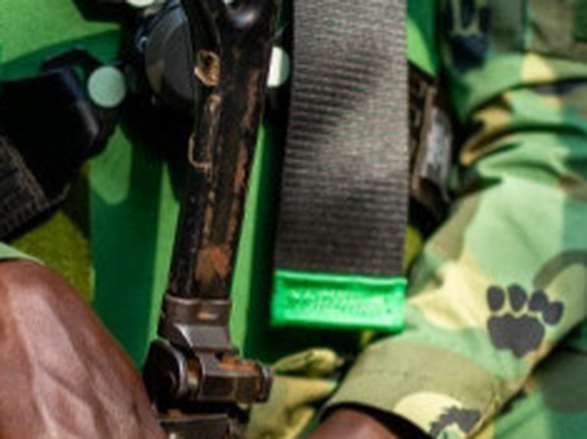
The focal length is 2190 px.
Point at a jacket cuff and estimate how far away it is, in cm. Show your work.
Position in the image: (423, 390)
Edge pixels: (350, 372), (495, 410)
Size in the image = √((495 − 350)² + (410 − 372)²) = 150 px
True size ≈ 10.5 cm
Distance from the camera = focal length × true size ÷ size in the image = 2190 × 10.5 ÷ 150 = 153.3 cm
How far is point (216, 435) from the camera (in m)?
1.390
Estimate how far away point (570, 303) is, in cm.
164.9
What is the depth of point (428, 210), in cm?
170.2
